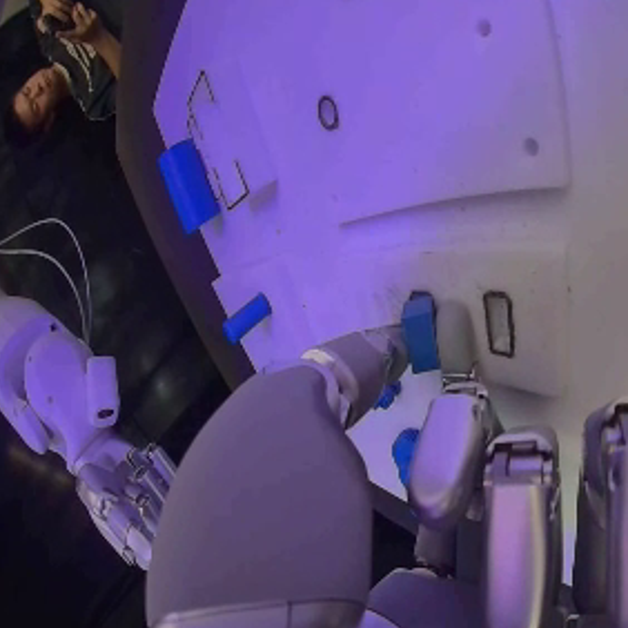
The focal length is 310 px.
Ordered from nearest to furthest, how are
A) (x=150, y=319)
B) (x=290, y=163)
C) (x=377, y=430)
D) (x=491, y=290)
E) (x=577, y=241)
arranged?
(x=577, y=241) → (x=491, y=290) → (x=290, y=163) → (x=377, y=430) → (x=150, y=319)

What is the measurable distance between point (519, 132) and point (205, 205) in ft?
0.78

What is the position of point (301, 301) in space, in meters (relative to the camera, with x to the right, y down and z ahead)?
(-0.009, -0.007, 0.229)

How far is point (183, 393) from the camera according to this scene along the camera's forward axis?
125.9cm

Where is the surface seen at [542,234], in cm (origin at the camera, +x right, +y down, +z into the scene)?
(7.4, -2.6, 8.3)

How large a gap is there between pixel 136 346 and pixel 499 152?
1.29 m

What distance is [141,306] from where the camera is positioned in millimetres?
1104

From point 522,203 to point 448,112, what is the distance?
0.04 metres

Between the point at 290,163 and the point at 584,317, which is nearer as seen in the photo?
the point at 584,317

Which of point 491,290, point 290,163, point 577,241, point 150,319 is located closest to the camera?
point 577,241

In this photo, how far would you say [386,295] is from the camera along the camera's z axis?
0.486 ft

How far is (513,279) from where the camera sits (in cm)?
9.2

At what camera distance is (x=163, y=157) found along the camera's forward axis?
0.24m

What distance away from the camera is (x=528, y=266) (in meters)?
0.09

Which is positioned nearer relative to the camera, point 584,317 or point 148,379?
point 584,317

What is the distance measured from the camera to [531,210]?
0.272 ft

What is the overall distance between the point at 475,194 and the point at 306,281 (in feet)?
0.44

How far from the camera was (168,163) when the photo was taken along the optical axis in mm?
240

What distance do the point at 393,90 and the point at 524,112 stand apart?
0.155ft

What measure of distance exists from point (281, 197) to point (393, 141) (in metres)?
0.10

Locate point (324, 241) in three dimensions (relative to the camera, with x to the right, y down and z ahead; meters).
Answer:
(0.005, -0.034, 0.180)

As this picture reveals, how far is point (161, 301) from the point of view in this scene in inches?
45.05

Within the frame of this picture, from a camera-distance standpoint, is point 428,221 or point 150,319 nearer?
point 428,221
